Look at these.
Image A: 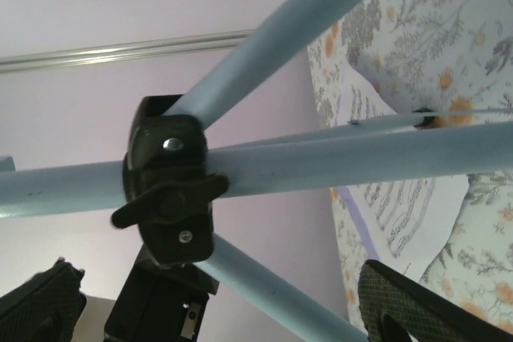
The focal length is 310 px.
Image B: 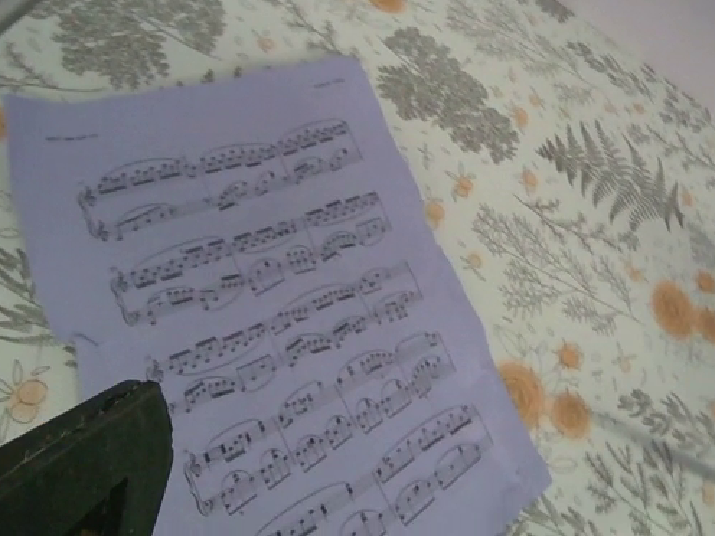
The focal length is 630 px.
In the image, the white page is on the left.
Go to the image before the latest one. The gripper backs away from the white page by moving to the left.
